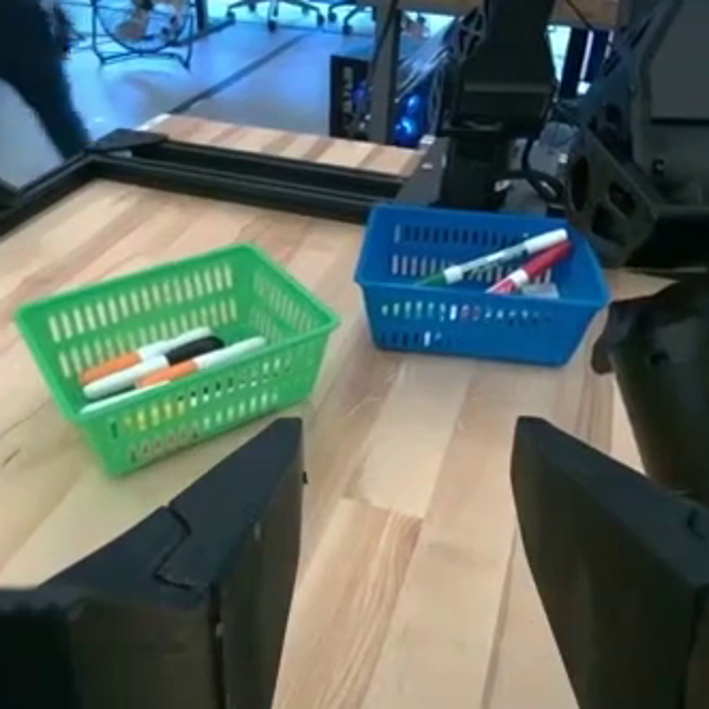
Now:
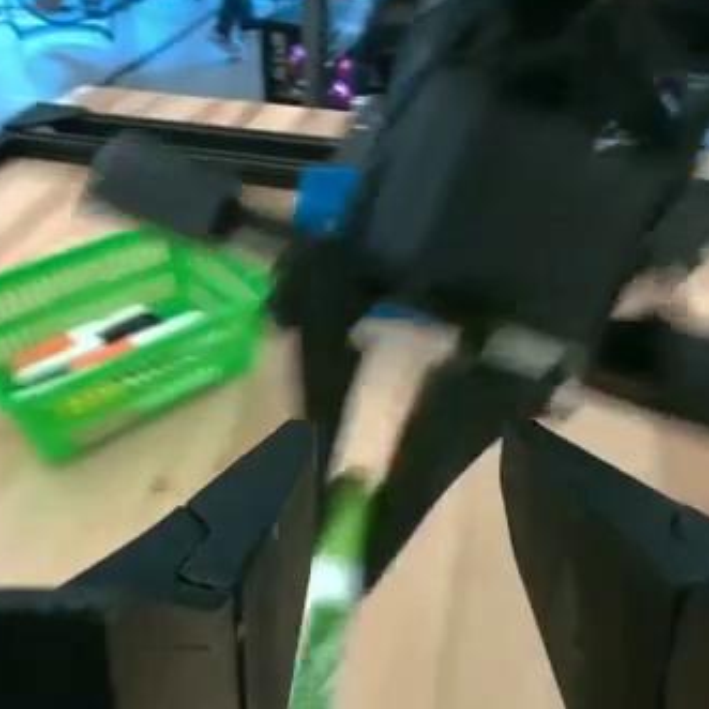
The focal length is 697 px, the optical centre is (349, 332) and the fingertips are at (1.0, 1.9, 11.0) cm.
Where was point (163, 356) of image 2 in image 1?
[226, 379]
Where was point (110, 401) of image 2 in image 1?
[173, 419]
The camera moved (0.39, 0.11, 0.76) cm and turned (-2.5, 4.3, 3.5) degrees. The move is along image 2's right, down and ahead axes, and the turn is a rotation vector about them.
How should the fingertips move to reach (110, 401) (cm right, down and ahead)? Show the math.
Match in image 1: (173, 419)
Lens distortion: small, but the parallax is too slight for a reliable depth
Depth: about 34.3 cm
Right of the camera = (x - centre x) * depth / focal length = (110 - 349) * 34.3 / 697 = -11.8 cm
Down from the camera = (y - centre y) * depth / focal length = (401 - 332) * 34.3 / 697 = 3.4 cm
From the fingertips = (right, down, depth) - fingertips = (-11.8, 3.4, 34.3) - (1.0, 1.9, 11.0) = (-12.8, 1.5, 23.3) cm
Would closing now pinch that exact spot? no
